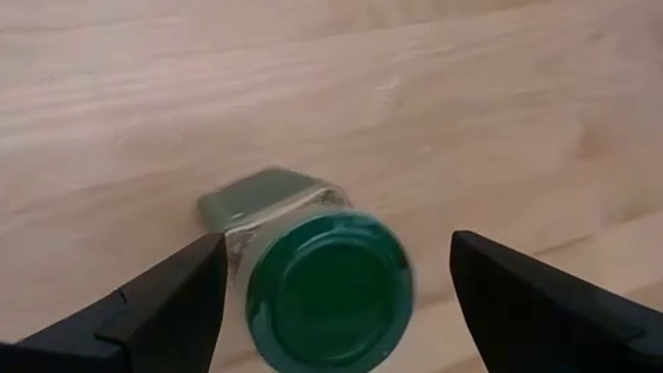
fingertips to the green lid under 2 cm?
yes
